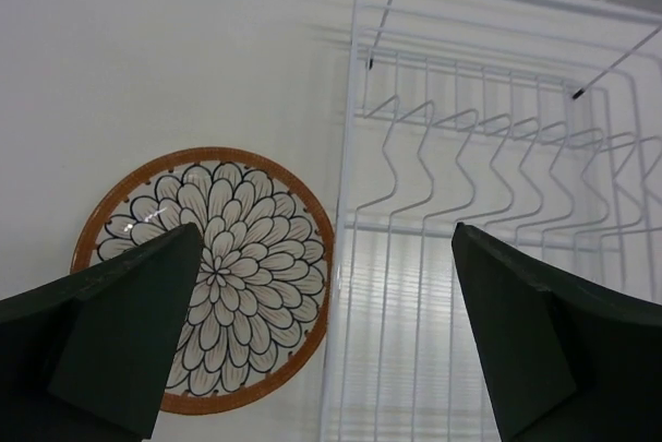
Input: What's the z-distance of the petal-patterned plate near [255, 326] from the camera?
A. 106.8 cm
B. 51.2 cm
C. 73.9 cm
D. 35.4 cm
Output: D
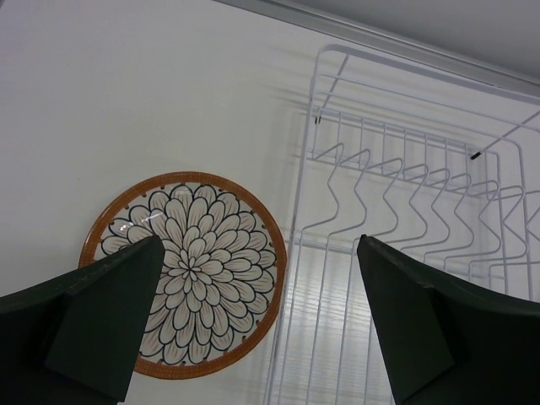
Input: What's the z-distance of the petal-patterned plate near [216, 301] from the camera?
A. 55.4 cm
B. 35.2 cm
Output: B
